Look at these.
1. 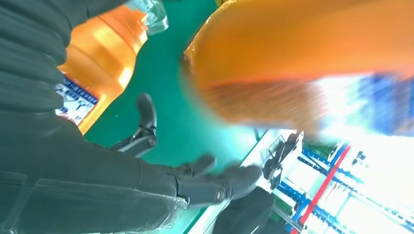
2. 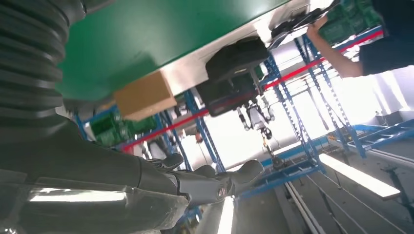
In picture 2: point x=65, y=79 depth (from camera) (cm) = 62
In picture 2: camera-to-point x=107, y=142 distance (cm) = 299
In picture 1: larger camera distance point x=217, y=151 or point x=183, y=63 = point x=217, y=151
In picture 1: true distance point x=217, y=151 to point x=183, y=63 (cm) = 29
